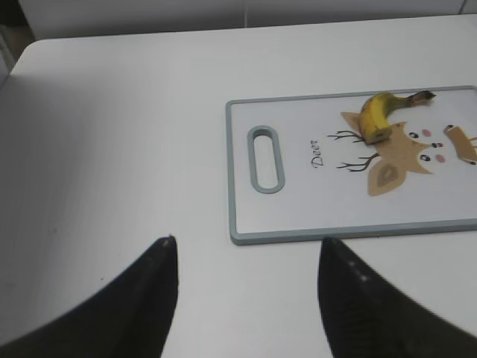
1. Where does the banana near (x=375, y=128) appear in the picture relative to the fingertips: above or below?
In the picture, the banana near (x=375, y=128) is above the fingertips.
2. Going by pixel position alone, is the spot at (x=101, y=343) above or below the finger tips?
The spot at (x=101, y=343) appears below the finger tips in the picture.
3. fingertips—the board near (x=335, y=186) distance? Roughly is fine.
33 centimeters in a straight line.
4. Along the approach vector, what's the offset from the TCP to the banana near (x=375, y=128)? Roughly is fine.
About 33 centimeters along the axis.
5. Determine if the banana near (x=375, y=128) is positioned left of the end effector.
no
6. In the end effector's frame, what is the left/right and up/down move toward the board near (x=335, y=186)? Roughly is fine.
In the tool frame, pointing the fingers straight at the board near (x=335, y=186) calls for a shift of 11 centimeters to the right and 10 centimeters down.
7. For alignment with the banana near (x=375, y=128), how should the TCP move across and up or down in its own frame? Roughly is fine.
Shift 16 centimeters to the right and 4 centimeters down.
